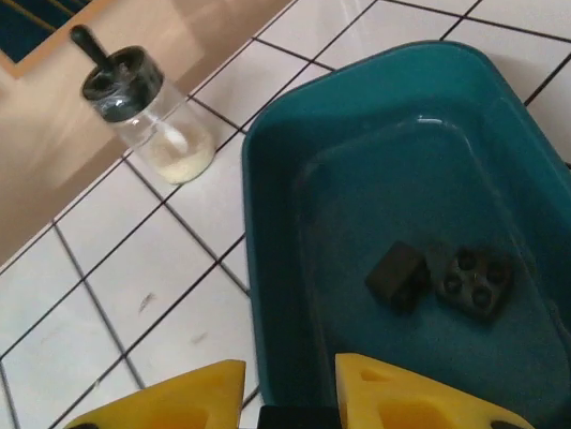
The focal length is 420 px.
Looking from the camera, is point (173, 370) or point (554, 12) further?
point (554, 12)

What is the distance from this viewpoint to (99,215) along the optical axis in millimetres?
421

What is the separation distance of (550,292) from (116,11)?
475mm

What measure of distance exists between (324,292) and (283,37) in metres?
0.31

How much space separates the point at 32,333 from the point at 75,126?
23.6cm

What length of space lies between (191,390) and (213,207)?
0.30 m

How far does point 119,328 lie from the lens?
33.4 cm

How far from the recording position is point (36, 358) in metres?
0.35

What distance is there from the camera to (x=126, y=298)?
0.35m

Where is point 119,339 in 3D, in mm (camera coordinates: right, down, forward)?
(-130, 98, 328)

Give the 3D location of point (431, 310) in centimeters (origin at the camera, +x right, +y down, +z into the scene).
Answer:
(8.6, 5.7, 24.9)

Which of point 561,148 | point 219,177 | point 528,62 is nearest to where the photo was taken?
point 561,148

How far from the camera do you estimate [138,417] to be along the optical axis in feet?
0.22

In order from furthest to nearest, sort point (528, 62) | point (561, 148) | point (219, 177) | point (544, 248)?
point (219, 177) → point (528, 62) → point (561, 148) → point (544, 248)

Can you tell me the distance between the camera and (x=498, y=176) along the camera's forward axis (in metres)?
0.27

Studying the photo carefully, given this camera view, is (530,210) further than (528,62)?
No

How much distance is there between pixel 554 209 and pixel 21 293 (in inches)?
17.34

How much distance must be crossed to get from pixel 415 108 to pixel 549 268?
14.6 centimetres

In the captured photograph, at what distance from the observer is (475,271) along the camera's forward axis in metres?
0.23

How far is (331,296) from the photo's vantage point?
277 millimetres

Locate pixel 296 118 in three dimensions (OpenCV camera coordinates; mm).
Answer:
(8, -70, 312)

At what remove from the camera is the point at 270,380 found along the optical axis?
0.20 m

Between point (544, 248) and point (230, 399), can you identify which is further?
point (544, 248)
